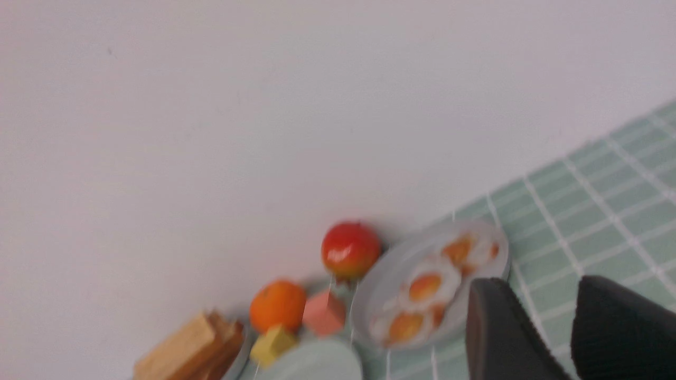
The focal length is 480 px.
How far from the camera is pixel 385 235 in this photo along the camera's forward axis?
2.117 feet

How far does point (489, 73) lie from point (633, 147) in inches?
6.54

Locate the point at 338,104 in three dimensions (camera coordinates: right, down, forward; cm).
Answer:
(-1.2, -11.1, 56.2)

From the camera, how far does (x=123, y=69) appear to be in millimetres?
560

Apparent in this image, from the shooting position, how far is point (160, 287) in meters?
0.720

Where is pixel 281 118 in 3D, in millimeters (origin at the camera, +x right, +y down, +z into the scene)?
(-81, -97, 576)

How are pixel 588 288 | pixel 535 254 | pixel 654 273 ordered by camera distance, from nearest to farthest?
1. pixel 588 288
2. pixel 654 273
3. pixel 535 254

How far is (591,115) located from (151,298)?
25.69 inches

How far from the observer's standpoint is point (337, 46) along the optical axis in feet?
1.743

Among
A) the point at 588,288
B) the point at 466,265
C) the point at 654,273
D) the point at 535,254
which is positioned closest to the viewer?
the point at 588,288

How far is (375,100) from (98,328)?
1.899 feet

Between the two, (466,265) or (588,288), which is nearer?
(588,288)

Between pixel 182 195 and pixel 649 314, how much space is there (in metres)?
0.614

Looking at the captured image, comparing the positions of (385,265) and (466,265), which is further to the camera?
(385,265)

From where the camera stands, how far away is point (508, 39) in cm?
51.5

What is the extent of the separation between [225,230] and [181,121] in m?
0.160

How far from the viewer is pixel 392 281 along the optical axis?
22.13 inches

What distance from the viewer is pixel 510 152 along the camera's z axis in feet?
1.883

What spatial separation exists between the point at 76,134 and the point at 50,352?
1.415 ft

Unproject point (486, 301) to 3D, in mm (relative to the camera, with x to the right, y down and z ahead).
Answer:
(28, 21, 98)

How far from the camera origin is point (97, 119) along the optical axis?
593mm

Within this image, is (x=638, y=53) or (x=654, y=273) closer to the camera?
(x=654, y=273)

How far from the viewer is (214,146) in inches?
23.65
